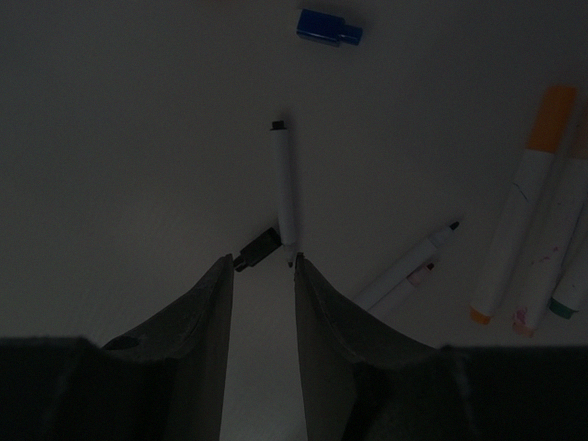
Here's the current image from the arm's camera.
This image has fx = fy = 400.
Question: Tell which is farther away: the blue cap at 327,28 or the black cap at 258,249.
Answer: The black cap

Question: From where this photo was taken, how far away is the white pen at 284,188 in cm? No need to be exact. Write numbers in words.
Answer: Twenty-three centimetres

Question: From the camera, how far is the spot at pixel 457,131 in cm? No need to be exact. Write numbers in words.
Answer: Twenty-one centimetres

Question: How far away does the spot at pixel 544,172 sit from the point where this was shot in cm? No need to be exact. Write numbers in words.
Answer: Twenty centimetres

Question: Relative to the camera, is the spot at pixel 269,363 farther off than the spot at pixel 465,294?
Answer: Yes

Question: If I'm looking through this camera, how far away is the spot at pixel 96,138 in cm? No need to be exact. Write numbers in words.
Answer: Twenty-six centimetres

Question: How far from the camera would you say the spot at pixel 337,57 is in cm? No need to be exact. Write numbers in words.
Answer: Twenty-two centimetres

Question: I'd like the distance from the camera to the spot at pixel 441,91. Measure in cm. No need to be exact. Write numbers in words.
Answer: Twenty-one centimetres

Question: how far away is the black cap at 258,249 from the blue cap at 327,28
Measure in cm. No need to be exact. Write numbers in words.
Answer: Thirteen centimetres

